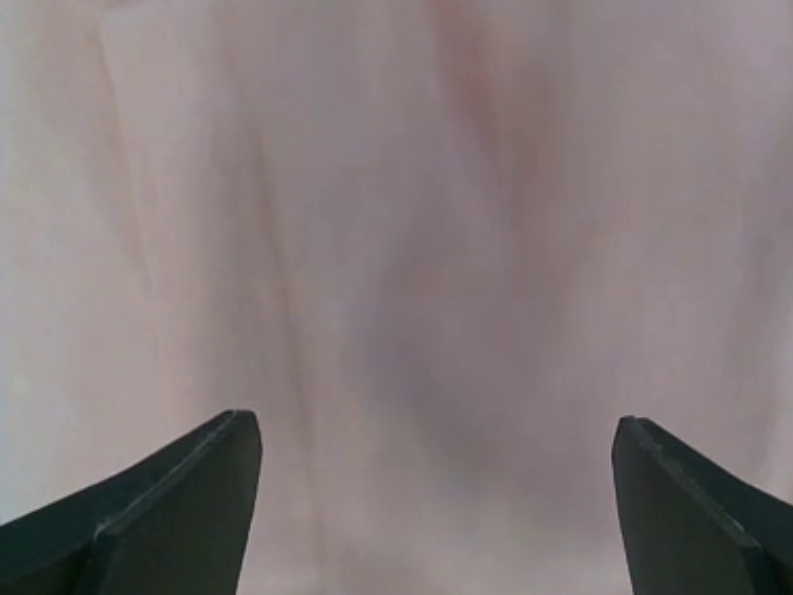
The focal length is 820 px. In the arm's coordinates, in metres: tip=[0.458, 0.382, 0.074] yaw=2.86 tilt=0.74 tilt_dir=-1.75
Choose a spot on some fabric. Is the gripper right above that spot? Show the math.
Fabric: at (449, 155)
Spot straight below the gripper: (448, 389)
Gap right in the image ≈ 0.000 m
Gap up in the image ≈ 0.052 m
Image right, in the arm's axes = (cos(yaw), sin(yaw)) = (cos(2.86), sin(2.86)) = (-0.961, 0.278)
Image up, in the arm's axes = (-sin(yaw), cos(yaw)) = (-0.278, -0.961)
Move = gap right × image right + gap up × image up = 0.000 × (-0.961, 0.278) + 0.052 × (-0.278, -0.961) = (-0.014, -0.050) m
Target = tip + move = (0.458, 0.382) + (-0.014, -0.050) = (0.444, 0.332) m
Length of the move = √((-0.014)² + (-0.050)²) = 0.052 m
Lined up (within 0.02 m)? 0.052 ≥ 0.02, so no
